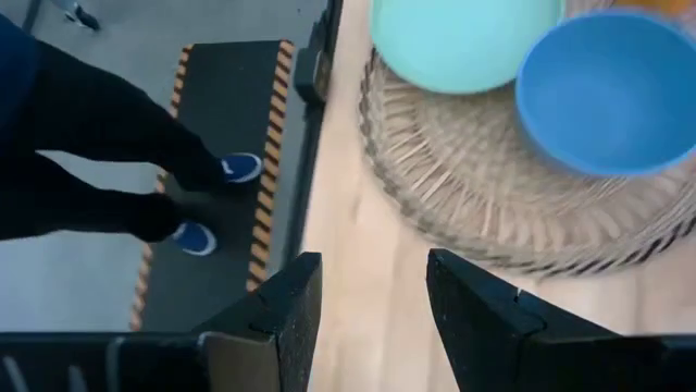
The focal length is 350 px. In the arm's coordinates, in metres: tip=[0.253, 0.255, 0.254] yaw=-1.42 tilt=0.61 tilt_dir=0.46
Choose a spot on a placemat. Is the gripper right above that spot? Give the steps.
Placemat: pixel (491, 186)
Where the gripper would land: (407, 270)
Offset right in the picture ≈ 0.088 m
Offset up in the picture ≈ 0.085 m
Picture right, in the arm's axes = (cos(yaw), sin(yaw)) = (cos(-1.42), sin(-1.42)) = (0.150, -0.989)
Picture up, in the arm's axes = (-sin(yaw), cos(yaw)) = (0.989, 0.150)
Move = offset right × picture right + offset up × picture up = 0.088 × (0.150, -0.989) + 0.085 × (0.989, 0.150) = (0.097, -0.074) m
New position = tip + move = (0.253, 0.255) + (0.097, -0.074) = (0.350, 0.181) m
Length of the move = √(0.097² + (-0.074)²) = 0.122 m
Lined up (within 0.02 m)? 0.122 ≥ 0.02, so no
